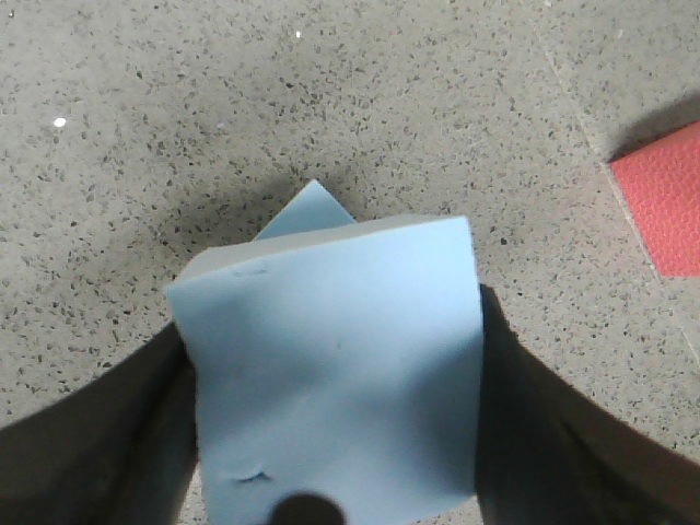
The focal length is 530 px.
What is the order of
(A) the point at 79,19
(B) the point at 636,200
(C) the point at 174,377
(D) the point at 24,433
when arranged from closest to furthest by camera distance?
1. (D) the point at 24,433
2. (C) the point at 174,377
3. (A) the point at 79,19
4. (B) the point at 636,200

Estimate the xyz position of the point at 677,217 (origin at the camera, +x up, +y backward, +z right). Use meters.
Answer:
(0.009, -0.234, 0.141)

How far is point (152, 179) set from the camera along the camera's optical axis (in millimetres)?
220

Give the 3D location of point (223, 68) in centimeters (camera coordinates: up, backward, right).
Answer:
(7.2, -22.9, -5.4)

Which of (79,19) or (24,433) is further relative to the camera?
(79,19)

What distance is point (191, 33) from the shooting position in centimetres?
22.7

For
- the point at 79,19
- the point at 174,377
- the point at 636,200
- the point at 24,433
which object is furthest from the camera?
the point at 636,200

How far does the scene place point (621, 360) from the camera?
0.254m

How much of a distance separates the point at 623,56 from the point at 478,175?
9.8 centimetres

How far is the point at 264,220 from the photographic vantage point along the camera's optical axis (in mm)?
227

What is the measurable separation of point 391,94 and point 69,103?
0.133 meters

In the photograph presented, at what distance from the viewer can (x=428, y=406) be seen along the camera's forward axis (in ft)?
0.353

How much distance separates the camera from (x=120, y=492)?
75 mm

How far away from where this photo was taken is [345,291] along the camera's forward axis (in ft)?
0.334

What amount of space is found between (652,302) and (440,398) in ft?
0.646

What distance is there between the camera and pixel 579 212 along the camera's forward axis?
25.5 centimetres

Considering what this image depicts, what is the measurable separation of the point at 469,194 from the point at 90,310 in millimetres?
167

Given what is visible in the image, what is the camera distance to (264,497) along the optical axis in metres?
0.105

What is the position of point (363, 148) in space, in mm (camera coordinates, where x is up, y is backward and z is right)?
(40, -238, 6)

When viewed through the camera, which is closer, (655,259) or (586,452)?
(586,452)

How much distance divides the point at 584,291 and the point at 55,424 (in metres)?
0.234

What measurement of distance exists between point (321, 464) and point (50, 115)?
0.183m

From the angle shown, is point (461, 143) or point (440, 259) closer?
point (440, 259)
